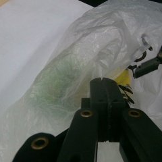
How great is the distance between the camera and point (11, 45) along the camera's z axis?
298mm

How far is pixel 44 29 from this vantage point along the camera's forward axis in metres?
0.341

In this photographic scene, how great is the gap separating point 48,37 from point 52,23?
4.7 cm

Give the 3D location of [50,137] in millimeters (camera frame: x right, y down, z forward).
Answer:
(-13, 23, 61)

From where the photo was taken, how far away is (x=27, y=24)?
1.105ft

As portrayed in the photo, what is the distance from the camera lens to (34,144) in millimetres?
58

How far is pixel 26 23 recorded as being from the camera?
0.339 metres

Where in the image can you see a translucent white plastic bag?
[86, 51]

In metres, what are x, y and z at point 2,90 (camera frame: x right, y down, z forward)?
(-0.130, 0.016, 0.249)

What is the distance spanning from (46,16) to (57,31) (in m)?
0.055

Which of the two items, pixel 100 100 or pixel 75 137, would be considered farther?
pixel 100 100

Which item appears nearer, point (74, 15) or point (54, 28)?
point (54, 28)

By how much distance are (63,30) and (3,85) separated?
186mm

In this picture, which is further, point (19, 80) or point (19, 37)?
point (19, 37)

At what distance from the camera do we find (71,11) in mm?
396

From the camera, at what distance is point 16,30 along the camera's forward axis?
0.323m

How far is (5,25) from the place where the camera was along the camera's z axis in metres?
0.321

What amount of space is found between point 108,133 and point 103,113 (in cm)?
1.2
